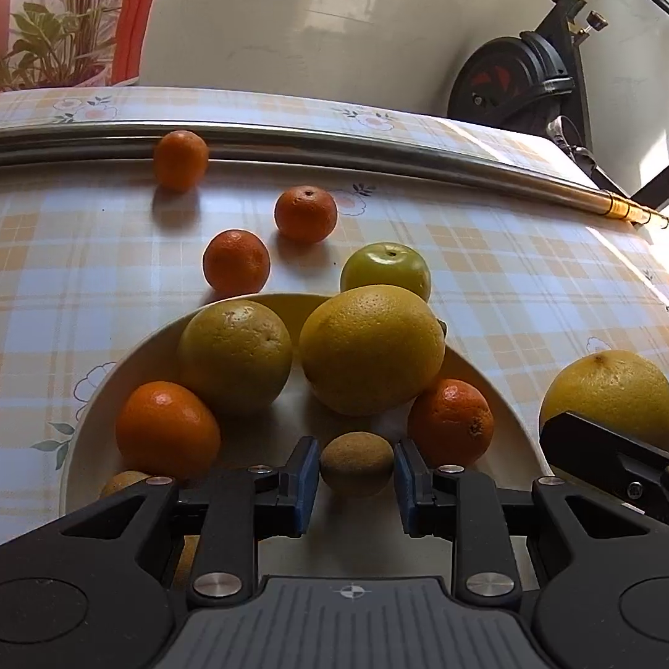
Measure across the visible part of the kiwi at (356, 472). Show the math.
Real span ≈ 2.0 cm
Edge pixels: (356, 432), (356, 496)
Span in the image = 496 - 432 = 64 px
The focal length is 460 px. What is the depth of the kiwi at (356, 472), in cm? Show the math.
Depth = focal length × real span / span in the image = 460 × 2.0 / 64 = 14.4 cm
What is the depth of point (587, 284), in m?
0.362
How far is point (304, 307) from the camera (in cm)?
21.5
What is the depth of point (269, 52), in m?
1.192
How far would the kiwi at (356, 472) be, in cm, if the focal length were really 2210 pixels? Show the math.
Depth = focal length × real span / span in the image = 2210 × 2.0 / 64 = 69.1 cm
